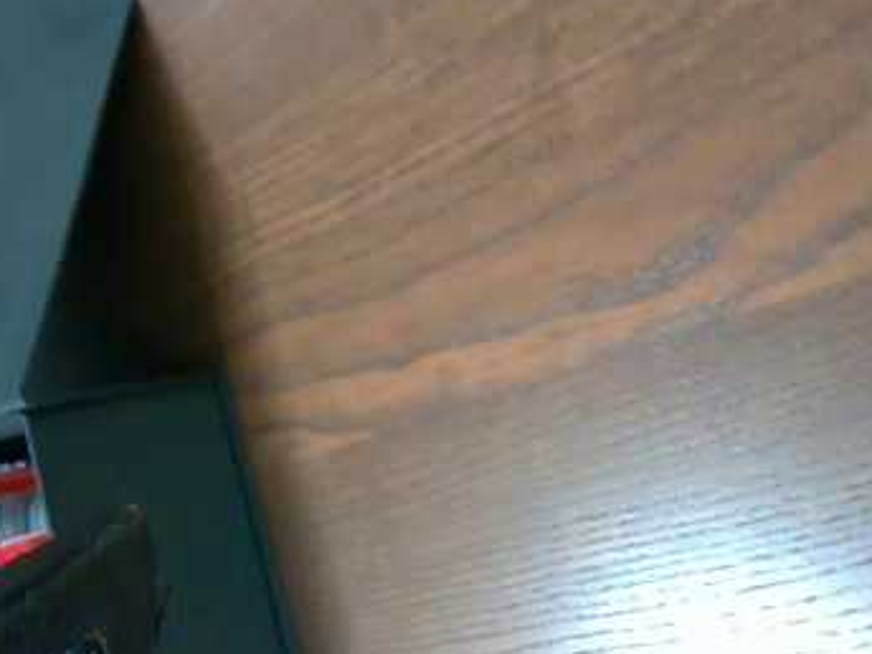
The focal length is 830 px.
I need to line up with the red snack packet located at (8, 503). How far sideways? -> left: 21.4 cm
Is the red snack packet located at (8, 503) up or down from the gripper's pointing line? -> down
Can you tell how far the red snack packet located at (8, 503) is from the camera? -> 32.4 cm
